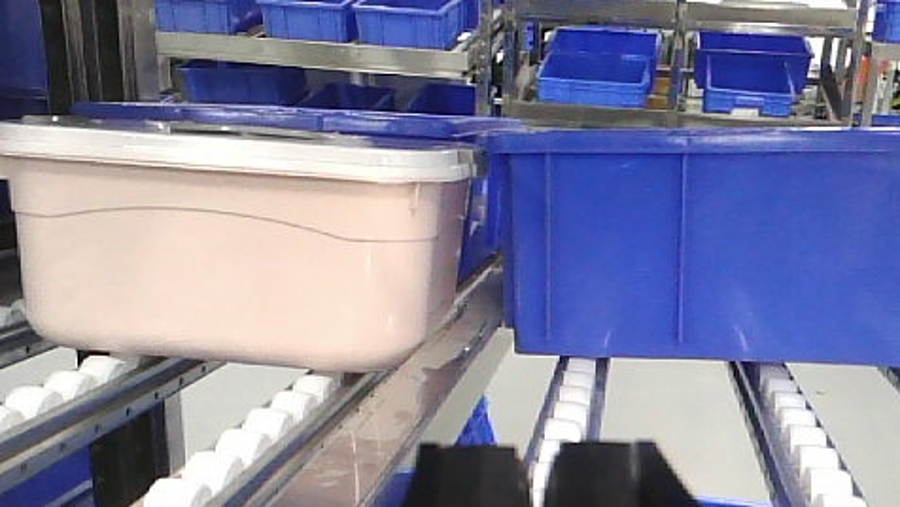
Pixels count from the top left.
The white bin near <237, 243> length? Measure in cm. 29.0 centimetres
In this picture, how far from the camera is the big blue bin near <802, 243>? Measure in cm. 67.1 centimetres
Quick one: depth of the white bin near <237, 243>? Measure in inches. 23.5 inches
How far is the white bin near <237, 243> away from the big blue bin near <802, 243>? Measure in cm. 38.9 centimetres
